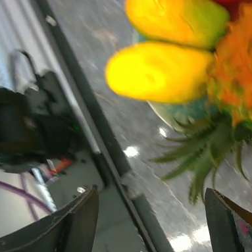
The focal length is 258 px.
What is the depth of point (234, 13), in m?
0.26
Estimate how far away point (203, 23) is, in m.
0.25
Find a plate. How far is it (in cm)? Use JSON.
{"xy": [174, 112], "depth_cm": 30.4}
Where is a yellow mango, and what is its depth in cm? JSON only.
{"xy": [156, 69], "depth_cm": 25.3}
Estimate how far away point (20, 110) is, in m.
0.27
